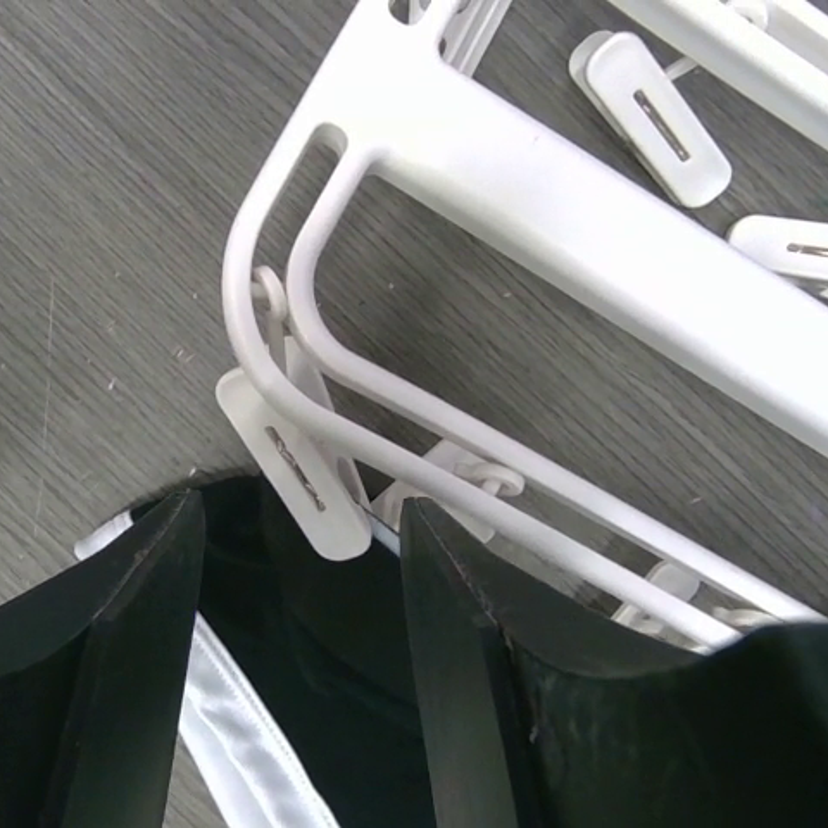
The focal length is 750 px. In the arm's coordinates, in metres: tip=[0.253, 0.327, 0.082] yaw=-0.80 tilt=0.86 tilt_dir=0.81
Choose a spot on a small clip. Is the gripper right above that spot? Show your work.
Small clip: pixel (618, 73)
Going straight down, the gripper lands at: (303, 500)
Error right in the picture ≈ 0.076 m
Error up in the picture ≈ 0.103 m
Picture right, in the arm's axes = (cos(yaw), sin(yaw)) = (cos(-0.80), sin(-0.80)) = (0.697, -0.717)
Picture up, in the arm's axes = (-sin(yaw), cos(yaw)) = (0.717, 0.697)
Move = error right × picture right + error up × picture up = 0.076 × (0.697, -0.717) + 0.103 × (0.717, 0.697) = (0.127, 0.017) m
Target = tip + move = (0.253, 0.327) + (0.127, 0.017) = (0.380, 0.344) m
Length of the move = √(0.127² + 0.017²) = 0.128 m
Lined up (within 0.02 m)? 0.128 ≥ 0.02, so no
